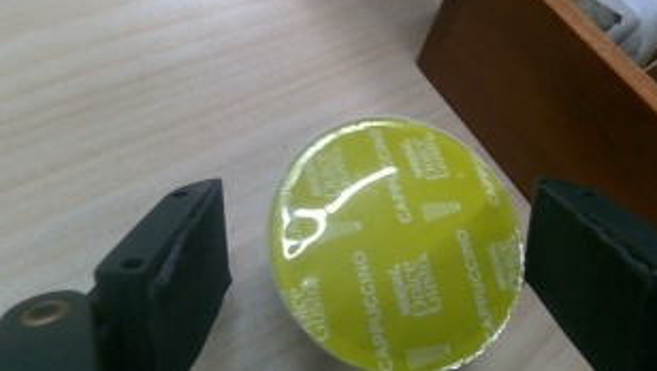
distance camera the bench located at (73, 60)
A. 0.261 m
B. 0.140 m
B

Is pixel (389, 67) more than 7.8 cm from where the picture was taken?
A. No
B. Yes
B

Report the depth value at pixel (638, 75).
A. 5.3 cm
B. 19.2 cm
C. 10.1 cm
C

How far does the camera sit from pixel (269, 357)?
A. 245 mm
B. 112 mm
B

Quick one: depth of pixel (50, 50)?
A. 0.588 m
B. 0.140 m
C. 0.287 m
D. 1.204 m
B

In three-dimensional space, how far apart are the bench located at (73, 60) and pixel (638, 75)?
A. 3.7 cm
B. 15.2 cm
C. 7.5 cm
B

